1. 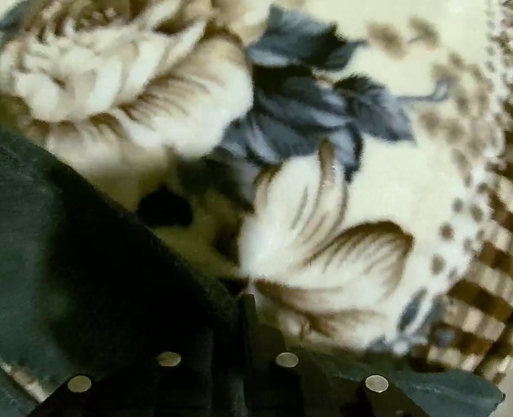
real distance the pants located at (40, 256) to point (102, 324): 0.039 meters.
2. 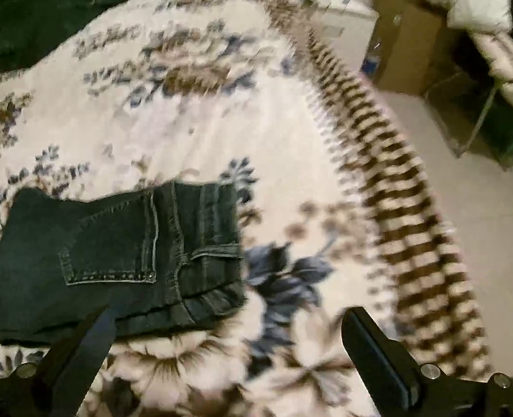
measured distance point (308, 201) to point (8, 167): 0.450 meters.
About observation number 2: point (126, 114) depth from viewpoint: 0.405 meters.
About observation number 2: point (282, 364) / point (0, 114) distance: 0.662 meters.
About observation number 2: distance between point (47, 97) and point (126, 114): 0.212 meters.
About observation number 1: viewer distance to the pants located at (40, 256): 0.093 meters.
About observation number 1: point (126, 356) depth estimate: 0.094 meters.
